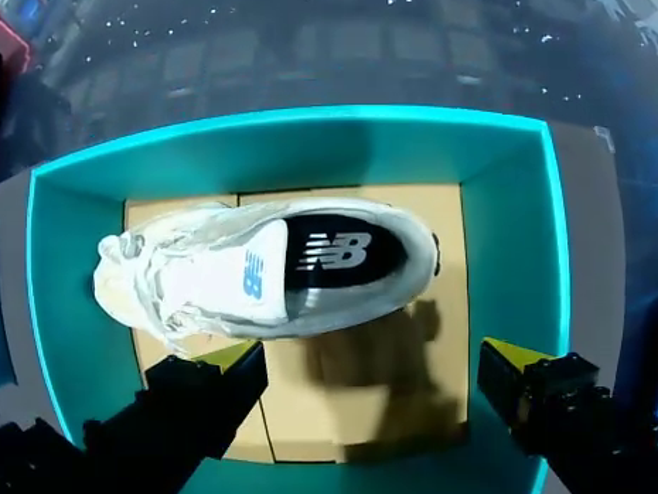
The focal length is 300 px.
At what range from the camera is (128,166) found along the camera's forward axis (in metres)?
0.17

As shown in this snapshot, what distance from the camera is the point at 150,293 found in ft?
0.57

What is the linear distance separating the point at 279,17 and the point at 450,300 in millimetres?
381

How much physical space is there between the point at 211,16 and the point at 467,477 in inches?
23.85

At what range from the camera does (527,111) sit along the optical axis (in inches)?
10.99

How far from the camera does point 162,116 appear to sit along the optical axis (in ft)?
0.94

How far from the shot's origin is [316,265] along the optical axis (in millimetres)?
226

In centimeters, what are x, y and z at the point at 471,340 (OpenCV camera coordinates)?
(13.4, 9.2, 25.4)

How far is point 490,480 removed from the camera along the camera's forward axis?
7.20 inches

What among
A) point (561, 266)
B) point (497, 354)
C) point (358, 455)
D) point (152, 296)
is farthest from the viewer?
point (358, 455)

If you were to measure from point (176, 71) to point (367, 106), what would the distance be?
296 millimetres

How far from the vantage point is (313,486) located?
0.22m

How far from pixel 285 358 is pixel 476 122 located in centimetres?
24.5

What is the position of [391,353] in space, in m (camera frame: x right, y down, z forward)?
(0.056, 0.099, 0.263)

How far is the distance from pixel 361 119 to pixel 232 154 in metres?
0.09

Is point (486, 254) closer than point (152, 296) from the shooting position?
No

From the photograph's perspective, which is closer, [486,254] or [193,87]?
[486,254]

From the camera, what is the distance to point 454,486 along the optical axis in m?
0.19

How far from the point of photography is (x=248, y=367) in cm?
9.9

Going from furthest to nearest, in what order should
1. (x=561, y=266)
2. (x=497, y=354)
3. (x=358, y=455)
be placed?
(x=358, y=455)
(x=561, y=266)
(x=497, y=354)

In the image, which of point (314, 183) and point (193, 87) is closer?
point (314, 183)

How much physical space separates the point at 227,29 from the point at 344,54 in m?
0.16

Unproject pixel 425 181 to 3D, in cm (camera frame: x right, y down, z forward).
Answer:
(8.7, -6.0, 25.8)
